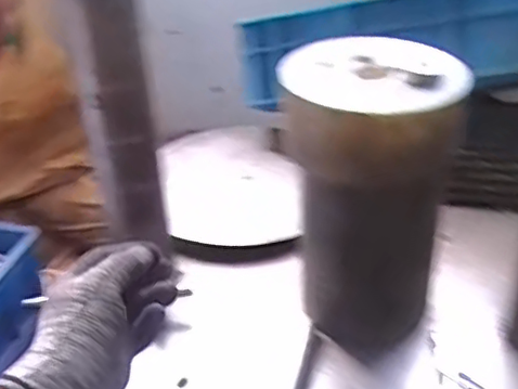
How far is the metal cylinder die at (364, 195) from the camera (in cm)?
60.2
